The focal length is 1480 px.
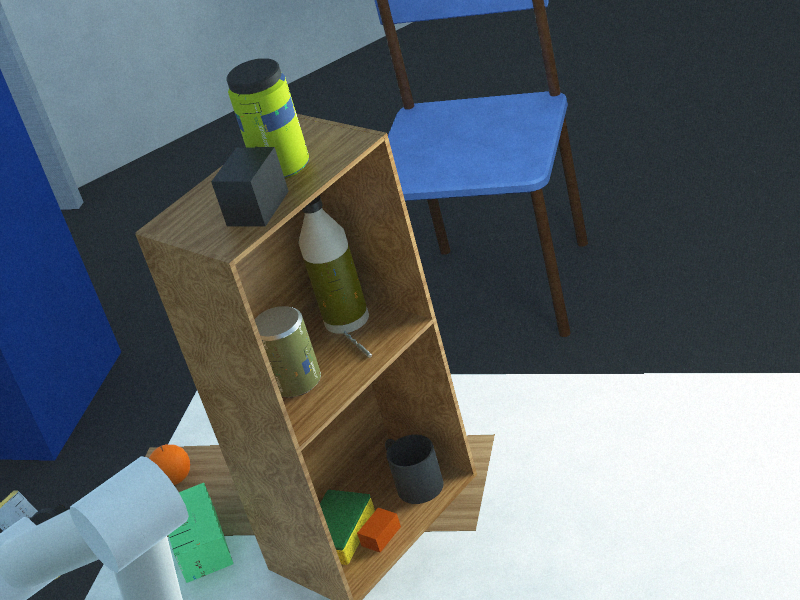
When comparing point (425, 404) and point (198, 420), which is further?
point (198, 420)

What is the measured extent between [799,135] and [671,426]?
80.51 inches

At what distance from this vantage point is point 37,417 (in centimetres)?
361.6

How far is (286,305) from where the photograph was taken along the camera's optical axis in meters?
2.14

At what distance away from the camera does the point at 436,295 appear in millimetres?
3890

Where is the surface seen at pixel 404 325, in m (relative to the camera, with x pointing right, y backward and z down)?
(0.007, -2.130, 0.037)

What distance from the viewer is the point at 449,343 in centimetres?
371.3

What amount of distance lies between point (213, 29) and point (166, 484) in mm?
3439

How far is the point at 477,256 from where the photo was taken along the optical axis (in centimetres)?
399.2

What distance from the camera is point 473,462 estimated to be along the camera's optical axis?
2297 mm

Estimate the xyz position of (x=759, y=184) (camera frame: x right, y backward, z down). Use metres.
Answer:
(0.966, -3.967, -0.310)

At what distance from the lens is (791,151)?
405.9 centimetres

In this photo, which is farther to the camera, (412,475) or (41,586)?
(412,475)

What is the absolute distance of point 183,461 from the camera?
2.43 meters

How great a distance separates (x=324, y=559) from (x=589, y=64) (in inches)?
115.27

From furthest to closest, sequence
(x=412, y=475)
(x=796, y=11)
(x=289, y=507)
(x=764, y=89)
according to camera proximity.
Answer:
(x=796, y=11)
(x=764, y=89)
(x=412, y=475)
(x=289, y=507)

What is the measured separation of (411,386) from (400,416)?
0.298ft
